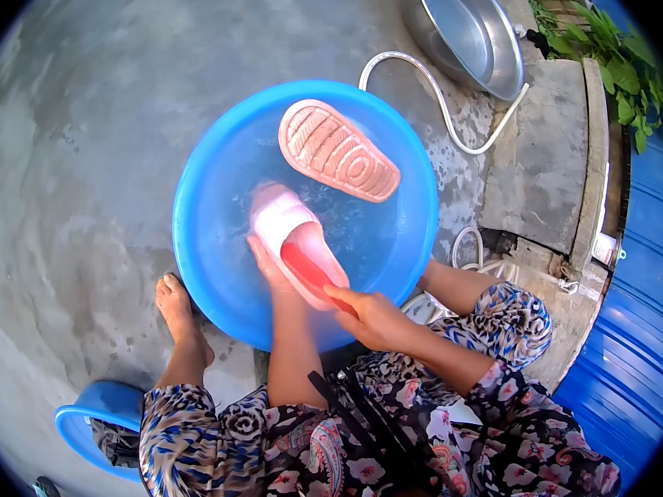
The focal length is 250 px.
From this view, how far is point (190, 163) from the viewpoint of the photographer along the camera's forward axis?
0.27 metres

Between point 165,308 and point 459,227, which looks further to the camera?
point 459,227

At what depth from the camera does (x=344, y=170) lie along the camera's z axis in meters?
0.39

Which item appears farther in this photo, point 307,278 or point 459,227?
point 459,227

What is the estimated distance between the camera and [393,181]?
45.7 centimetres

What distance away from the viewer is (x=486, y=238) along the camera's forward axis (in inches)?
32.51

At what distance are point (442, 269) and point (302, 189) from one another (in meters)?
0.34

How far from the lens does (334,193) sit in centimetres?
43.8

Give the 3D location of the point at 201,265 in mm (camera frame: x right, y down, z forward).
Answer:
(-191, 24, 339)

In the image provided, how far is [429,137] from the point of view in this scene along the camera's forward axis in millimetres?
640

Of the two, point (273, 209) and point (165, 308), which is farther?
point (165, 308)

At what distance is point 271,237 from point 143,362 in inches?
20.86

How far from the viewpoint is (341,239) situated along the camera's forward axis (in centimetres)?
47.2

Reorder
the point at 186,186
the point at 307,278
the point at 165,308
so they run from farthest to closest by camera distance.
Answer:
the point at 165,308, the point at 307,278, the point at 186,186

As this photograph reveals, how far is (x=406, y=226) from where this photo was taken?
51.0 cm

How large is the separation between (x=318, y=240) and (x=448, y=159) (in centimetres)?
53.0

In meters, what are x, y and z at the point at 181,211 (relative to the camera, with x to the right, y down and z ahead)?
(-0.192, -0.048, 0.282)

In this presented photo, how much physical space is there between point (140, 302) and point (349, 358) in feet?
1.67

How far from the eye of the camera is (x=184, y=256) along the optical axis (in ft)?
0.99

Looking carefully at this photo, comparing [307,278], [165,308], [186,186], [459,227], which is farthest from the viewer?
[459,227]

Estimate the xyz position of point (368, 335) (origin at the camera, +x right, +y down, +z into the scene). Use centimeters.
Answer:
(4.7, 11.1, 30.8)

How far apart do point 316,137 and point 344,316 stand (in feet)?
0.83

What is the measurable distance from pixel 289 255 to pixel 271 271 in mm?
44
